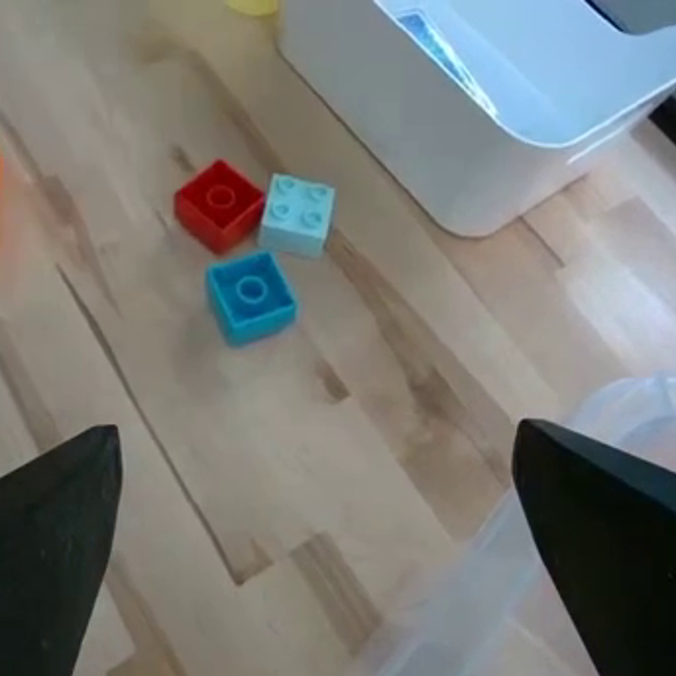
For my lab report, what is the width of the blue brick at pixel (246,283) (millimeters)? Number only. 35
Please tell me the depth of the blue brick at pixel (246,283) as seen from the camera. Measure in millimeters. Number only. 287
